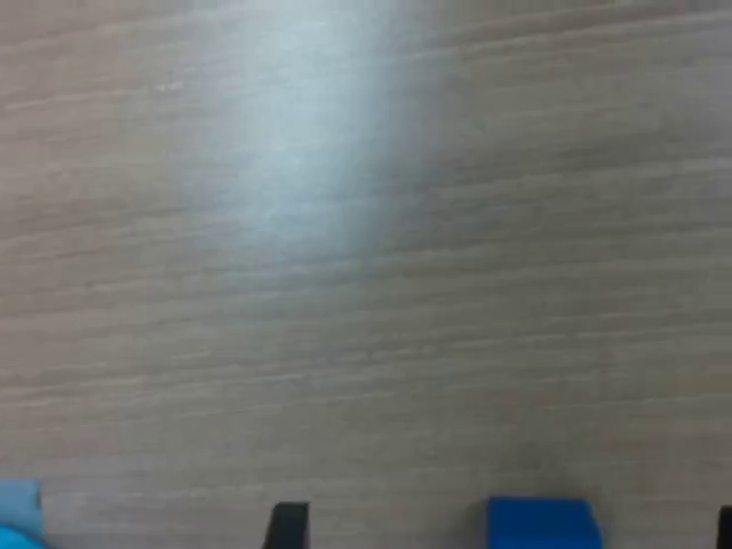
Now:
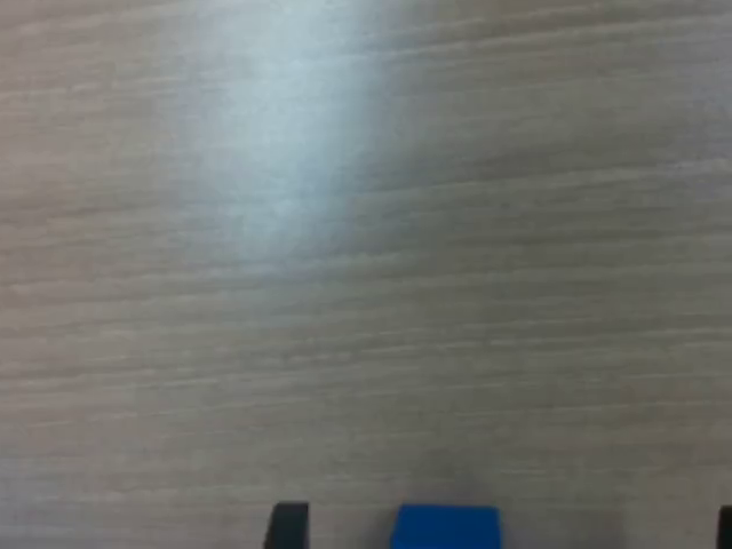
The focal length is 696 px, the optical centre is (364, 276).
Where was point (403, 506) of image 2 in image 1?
[490, 498]
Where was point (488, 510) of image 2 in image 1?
[581, 503]
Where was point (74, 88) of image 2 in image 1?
[155, 91]
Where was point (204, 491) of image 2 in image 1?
[290, 485]
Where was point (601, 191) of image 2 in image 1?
[689, 179]
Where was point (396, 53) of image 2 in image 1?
[475, 46]
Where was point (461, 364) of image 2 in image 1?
[548, 356]
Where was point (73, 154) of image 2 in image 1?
[155, 156]
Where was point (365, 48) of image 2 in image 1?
[444, 42]
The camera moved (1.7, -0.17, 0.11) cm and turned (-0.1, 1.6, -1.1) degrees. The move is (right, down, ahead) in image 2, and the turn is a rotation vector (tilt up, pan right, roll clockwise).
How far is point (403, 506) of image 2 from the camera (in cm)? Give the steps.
Match in image 1: (490, 498)
Lens distortion: small
With the camera's turn undone = (490, 498) rotated by (0.1, -1.6, 1.1) degrees = (466, 498)
Shift in x = 466 - 403 = 63 px
Pixels from centre = 466 - 364 = 102 px
Depth = (focal length * move right - pixels from centre * move ahead) / shift = (696 * 1.7 - 102 * 0.11) / 63 = (1183.2 - 11.22) / 63 = 1171.98 / 63 = 18.6 cm
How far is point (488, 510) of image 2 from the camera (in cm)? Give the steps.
Match in image 1: (581, 503)
Lens distortion: small
With the camera's turn undone = (581, 503) rotated by (0.1, -1.6, 1.1) degrees = (555, 504)
Shift in x = 555 - 488 = 67 px
Pixels from centre = 555 - 364 = 191 px
Depth = (focal length * move right - pixels from centre * move ahead) / shift = (696 * 1.7 - 191 * 0.11) / 67 = (1183.2 - 21.01) / 67 = 1162.19 / 67 = 17.3 cm
